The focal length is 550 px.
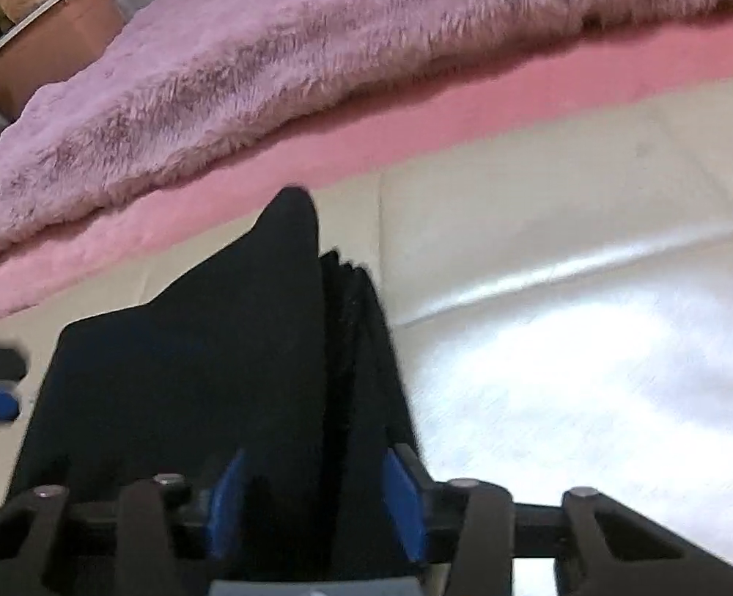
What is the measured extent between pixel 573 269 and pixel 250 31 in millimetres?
334

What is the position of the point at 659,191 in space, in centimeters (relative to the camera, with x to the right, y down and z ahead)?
(15.8, -5.8, 26.3)

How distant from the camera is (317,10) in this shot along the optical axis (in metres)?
0.407

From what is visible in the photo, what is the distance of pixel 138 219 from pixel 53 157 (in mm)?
126

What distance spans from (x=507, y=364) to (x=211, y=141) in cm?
33.2

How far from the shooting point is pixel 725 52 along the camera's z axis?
32.2 centimetres

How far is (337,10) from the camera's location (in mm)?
402

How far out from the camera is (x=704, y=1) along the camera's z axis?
12.89 inches

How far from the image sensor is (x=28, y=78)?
166.2cm

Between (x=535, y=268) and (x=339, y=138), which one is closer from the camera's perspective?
(x=535, y=268)

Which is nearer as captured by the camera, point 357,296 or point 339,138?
point 357,296

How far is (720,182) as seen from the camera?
249 millimetres

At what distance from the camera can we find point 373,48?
1.292ft

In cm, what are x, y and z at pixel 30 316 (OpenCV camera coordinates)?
(-34.2, 1.6, 48.9)

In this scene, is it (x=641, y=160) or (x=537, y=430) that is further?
(x=641, y=160)

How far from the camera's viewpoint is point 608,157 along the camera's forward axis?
0.298 metres

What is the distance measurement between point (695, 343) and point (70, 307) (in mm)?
482

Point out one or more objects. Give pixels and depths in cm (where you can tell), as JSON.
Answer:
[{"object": "basket", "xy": [29, 9], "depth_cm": 145.9}, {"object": "pants", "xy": [190, 390]}]
